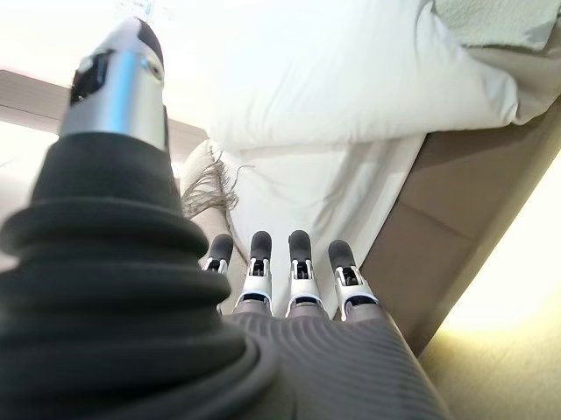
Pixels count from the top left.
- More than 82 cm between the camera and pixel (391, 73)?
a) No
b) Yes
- a
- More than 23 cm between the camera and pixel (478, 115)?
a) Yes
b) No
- a
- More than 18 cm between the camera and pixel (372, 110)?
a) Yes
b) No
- a
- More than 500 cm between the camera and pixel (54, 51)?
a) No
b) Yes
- a
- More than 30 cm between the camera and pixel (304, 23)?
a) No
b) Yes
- b
